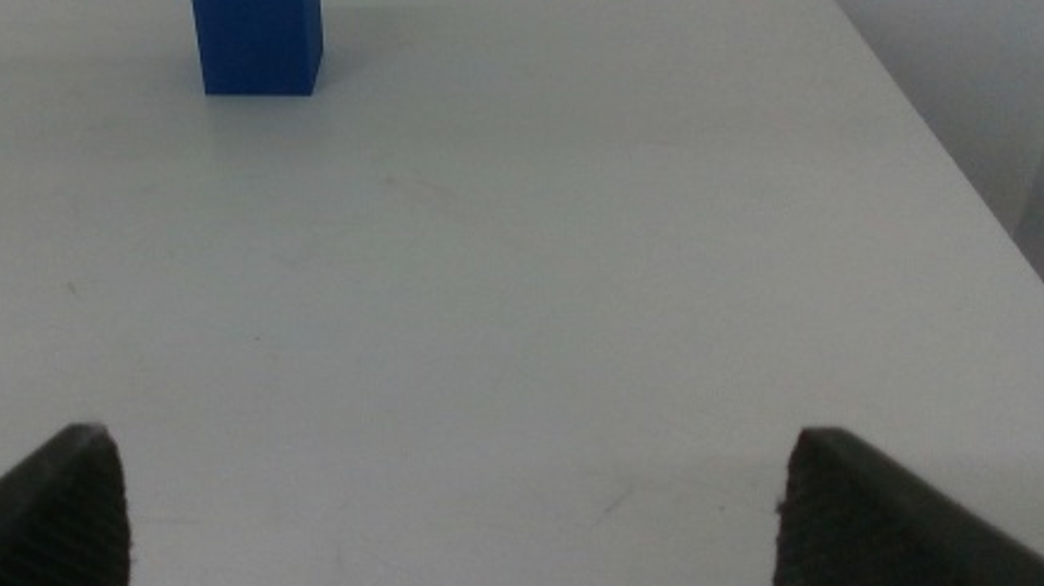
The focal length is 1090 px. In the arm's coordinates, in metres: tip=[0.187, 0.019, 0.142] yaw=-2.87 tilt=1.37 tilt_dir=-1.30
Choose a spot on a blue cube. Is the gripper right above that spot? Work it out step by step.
Blue cube: pixel (259, 22)
Where the gripper would land: below the image
Gap right in the image ≈ -0.072 m
Gap up in the image ≈ 0.382 m
Image right, in the arm's axes = (cos(yaw), sin(yaw)) = (cos(-2.87), sin(-2.87)) = (-0.963, -0.268)
Image up, in the arm's axes = (-sin(yaw), cos(yaw)) = (0.268, -0.963)
Move = gap right * image right + gap up * image up = -0.072 * (-0.963, -0.268) + 0.382 * (0.268, -0.963) = (0.172, -0.349) m
New position = tip + move = (0.187, 0.019) + (0.172, -0.349) = (0.359, -0.330) m
Length of the move = sqrt(0.172^2 + (-0.349)^2) = 0.389 m
Lined up (within 0.02 m)? 0.389 >= 0.02, so no
